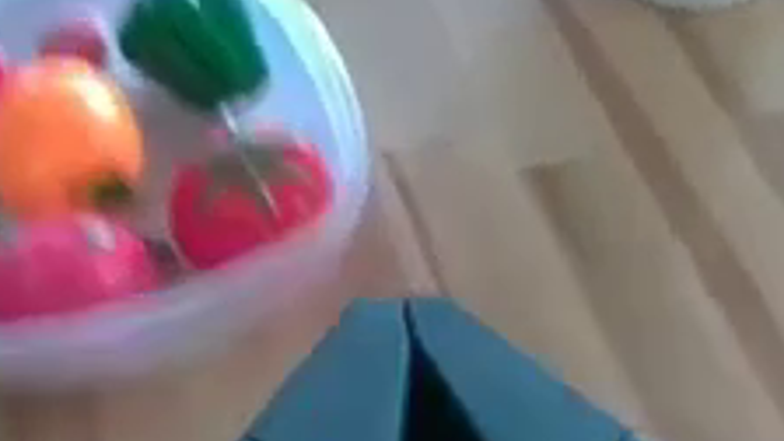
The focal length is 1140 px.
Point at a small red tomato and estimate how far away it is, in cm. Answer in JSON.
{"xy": [250, 194], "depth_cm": 37.6}
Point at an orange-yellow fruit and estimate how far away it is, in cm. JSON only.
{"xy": [61, 138], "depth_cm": 38.5}
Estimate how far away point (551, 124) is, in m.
0.45
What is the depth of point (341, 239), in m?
0.38
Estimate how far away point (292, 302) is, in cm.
38.8
